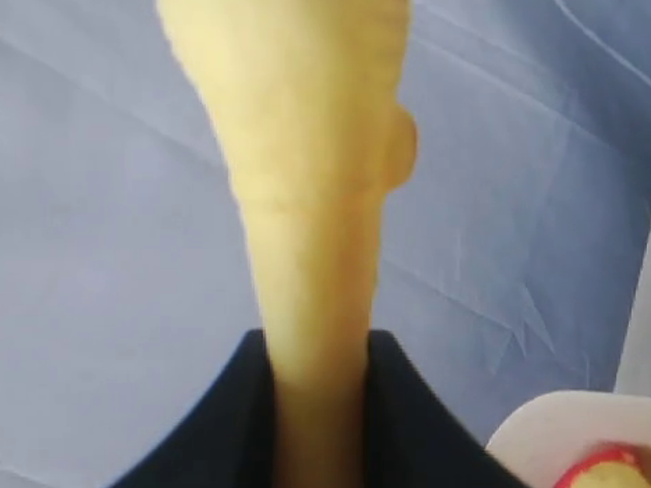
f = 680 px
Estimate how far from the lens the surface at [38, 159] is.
44.5 cm
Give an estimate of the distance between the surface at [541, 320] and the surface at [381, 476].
58.4 cm
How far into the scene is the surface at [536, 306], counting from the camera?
64.3 cm
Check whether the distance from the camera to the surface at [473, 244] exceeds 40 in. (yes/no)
no
